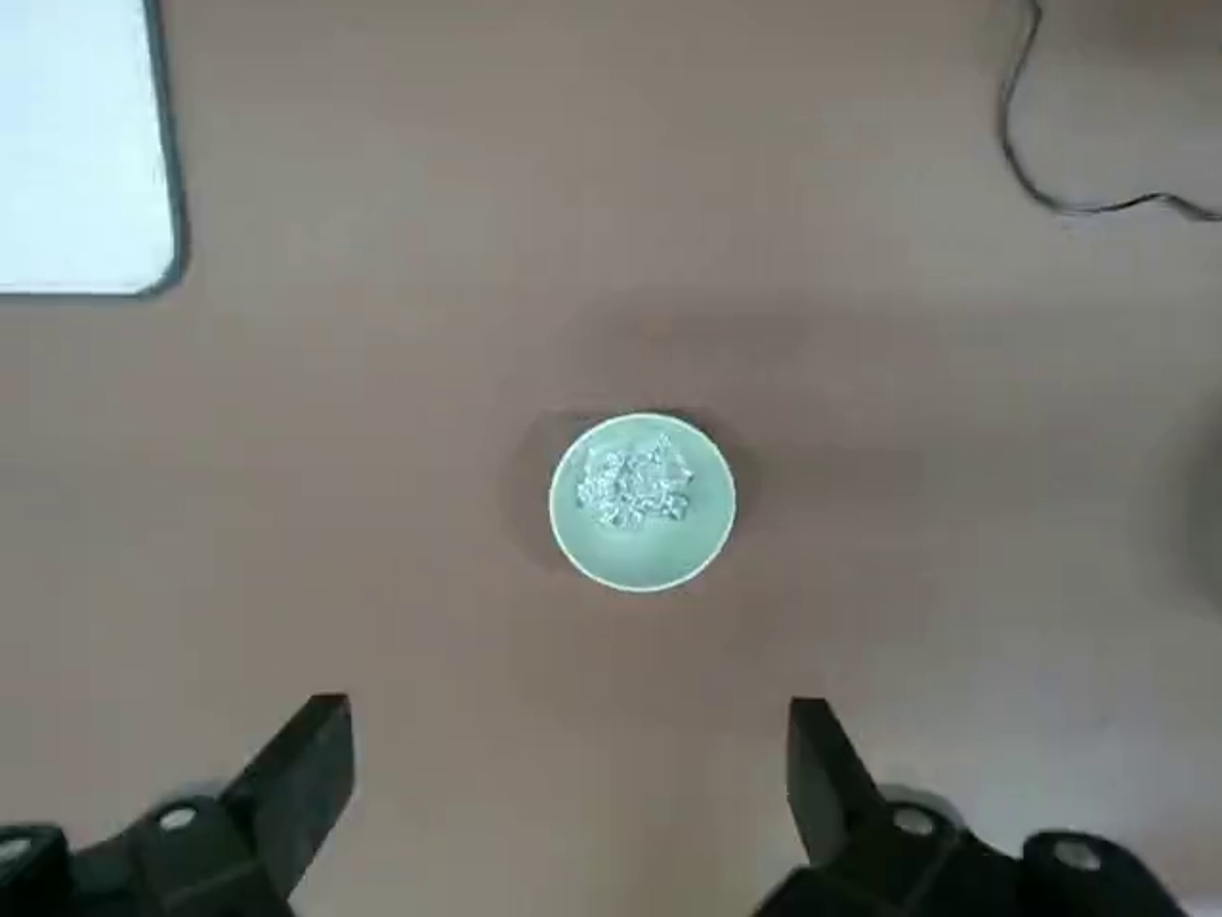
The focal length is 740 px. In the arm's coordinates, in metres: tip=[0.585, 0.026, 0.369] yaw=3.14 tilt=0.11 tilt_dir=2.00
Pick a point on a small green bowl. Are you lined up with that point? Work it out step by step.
Small green bowl: at (655, 558)
Going straight down, the gripper lands at: (585, 420)
Offset right in the picture ≈ 0.046 m
Offset up in the picture ≈ -0.090 m
Picture right, in the arm's axes = (cos(yaw), sin(yaw)) = (cos(3.14), sin(3.14)) = (-1.000, 0.002)
Picture up, in the arm's axes = (-sin(yaw), cos(yaw)) = (-0.002, -1.000)
Move = offset right × picture right + offset up × picture up = 0.046 × (-1.000, 0.002) + (-0.090) × (-0.002, -1.000) = (-0.046, 0.090) m
New position = tip + move = (0.585, 0.026) + (-0.046, 0.090) = (0.539, 0.116) m
Length of the move = √((-0.046)² + 0.090²) = 0.101 m
Lined up (within 0.02 m)? 0.101 ≥ 0.02, so no
